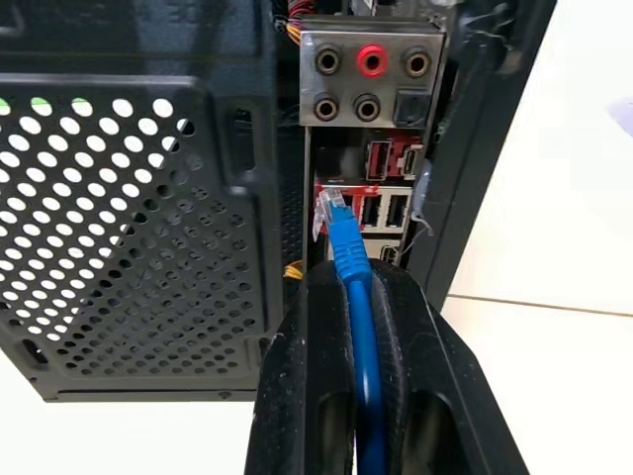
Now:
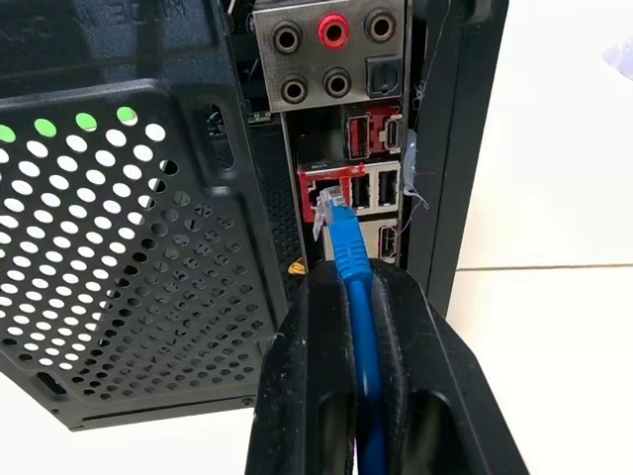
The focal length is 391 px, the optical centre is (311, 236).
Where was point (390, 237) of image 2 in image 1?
[390, 257]
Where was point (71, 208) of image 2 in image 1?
[91, 185]
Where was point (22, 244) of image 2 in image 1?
[35, 213]
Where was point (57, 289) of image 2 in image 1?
[61, 261]
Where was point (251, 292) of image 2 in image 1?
[249, 290]
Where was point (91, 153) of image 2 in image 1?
[121, 137]
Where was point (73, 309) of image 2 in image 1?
[72, 282]
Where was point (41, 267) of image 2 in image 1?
[49, 238]
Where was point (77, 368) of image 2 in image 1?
[64, 340]
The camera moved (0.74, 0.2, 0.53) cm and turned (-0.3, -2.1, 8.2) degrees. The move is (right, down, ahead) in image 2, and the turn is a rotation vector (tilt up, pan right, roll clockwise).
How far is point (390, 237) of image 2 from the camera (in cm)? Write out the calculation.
Same point in image 1: (390, 257)
Lens distortion: small
With the camera's turn undone = (390, 257) rotated by (0.3, 2.1, -8.2) degrees = (407, 243)
Shift in x = 407 − 390 = 17 px
Pixels from centre = 407 − 311 = 96 px
Depth = (focal length × move right − pixels from centre × move ahead) / shift = (391 × 0.74 − 96 × 0.53) / 17 = (289.34 − 50.88) / 17 = 238.46 / 17 = 14.0 cm
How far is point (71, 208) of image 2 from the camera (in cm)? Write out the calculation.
Same point in image 1: (91, 185)
Lens distortion: small
With the camera's turn undone = (91, 185) rotated by (0.3, 2.1, -8.2) degrees = (104, 214)
Shift in x = 104 − 71 = 33 px
Pixels from centre = 104 − 311 = -207 px
Depth = (focal length × move right − pixels from centre × move ahead) / shift = (391 × 0.74 − (-207) × 0.53) / 33 = (289.34 − (-109.71)) / 33 = 399.05 / 33 = 12.1 cm
